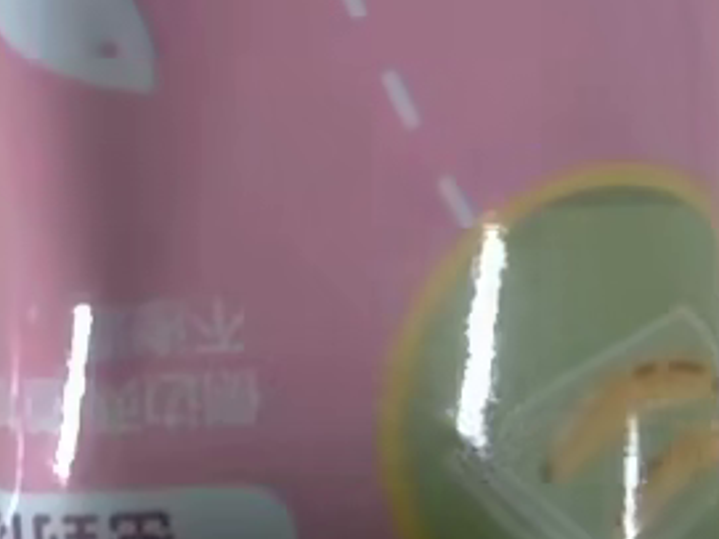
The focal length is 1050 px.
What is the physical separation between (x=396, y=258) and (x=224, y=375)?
0.01 meters

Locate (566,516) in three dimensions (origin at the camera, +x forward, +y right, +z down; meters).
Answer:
(0.063, 0.011, 0.014)

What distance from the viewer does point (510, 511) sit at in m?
0.06

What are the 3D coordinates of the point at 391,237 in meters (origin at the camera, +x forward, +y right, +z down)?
(0.060, 0.002, -0.002)

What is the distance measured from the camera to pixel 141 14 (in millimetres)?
57

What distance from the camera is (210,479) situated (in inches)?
2.30

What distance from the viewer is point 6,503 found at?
5.8 centimetres

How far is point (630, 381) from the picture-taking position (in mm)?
63

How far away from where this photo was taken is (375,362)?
6.0 centimetres

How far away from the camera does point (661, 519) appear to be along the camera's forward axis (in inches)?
2.52

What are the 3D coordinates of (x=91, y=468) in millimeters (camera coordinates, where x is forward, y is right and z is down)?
(57, -15, 11)

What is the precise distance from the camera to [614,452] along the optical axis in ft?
0.21

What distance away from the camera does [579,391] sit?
6.3cm
